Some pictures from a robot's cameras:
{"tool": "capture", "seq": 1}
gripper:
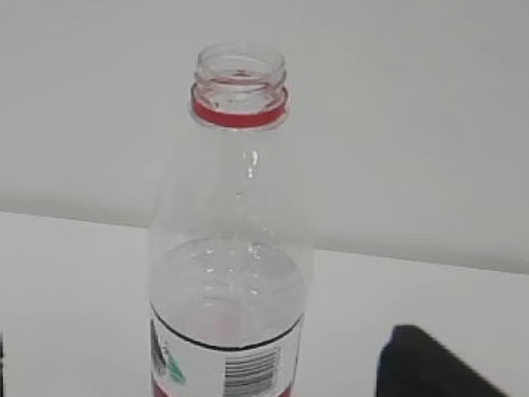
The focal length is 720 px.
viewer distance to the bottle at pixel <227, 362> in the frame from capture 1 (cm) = 26.8
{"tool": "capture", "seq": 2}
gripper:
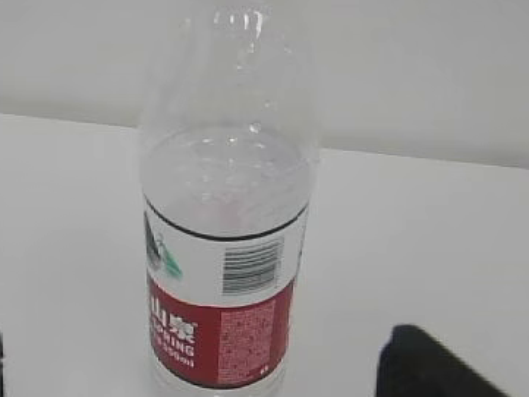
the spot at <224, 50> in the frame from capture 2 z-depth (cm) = 21.5
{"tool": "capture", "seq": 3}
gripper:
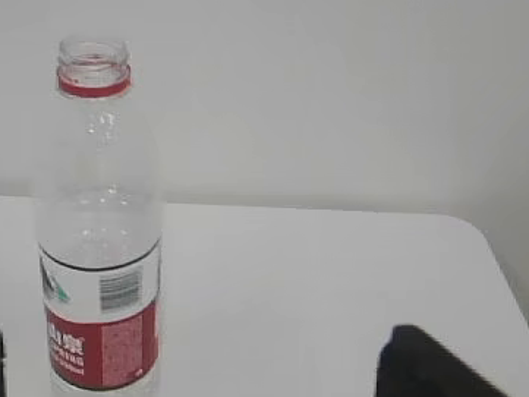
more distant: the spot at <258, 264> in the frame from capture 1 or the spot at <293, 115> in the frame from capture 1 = spot at <293, 115> in the frame from capture 1
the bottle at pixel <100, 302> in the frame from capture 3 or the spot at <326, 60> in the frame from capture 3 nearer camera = bottle at pixel <100, 302> in the frame from capture 3
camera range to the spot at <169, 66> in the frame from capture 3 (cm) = 53.1
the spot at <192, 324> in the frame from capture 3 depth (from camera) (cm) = 48.0
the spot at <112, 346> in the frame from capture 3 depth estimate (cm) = 36.6
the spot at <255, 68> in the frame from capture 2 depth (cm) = 22.0
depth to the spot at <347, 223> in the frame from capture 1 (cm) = 52.2
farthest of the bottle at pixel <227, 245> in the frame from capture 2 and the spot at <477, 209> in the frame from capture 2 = spot at <477, 209> in the frame from capture 2
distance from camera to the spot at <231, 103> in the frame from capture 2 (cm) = 22.3
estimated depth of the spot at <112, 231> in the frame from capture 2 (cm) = 41.8
